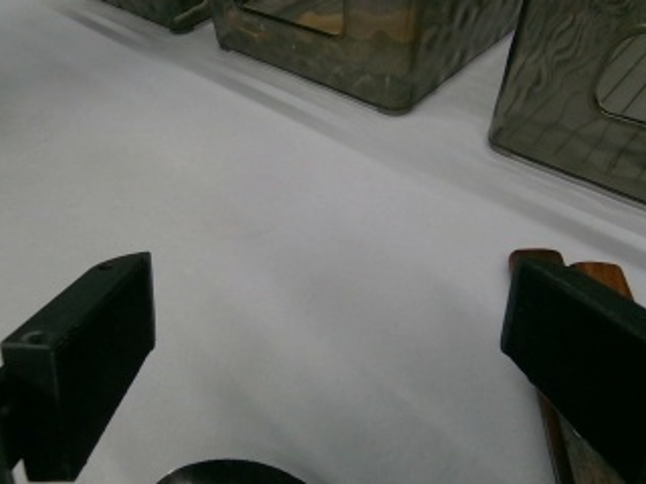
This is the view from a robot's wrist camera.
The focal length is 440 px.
Prompt: How far from the camera would you say the spot at pixel (x=71, y=178) is? [millimetres]
Response: 205mm or so.

Prompt: Which has more distance from the camera: the spot at pixel (x=378, y=174) or the spot at pixel (x=217, y=430)?
Response: The spot at pixel (x=378, y=174) is further away.

Prompt: What is the distance between the camera and the spot at pixel (x=535, y=200)? [millimetres]
Response: The spot at pixel (x=535, y=200) sits about 180mm away.

Prompt: Estimate the distance that separates the spot at pixel (x=535, y=200) and the spot at pixel (x=71, y=178). [millimetres]
Response: Straight line: 209mm.

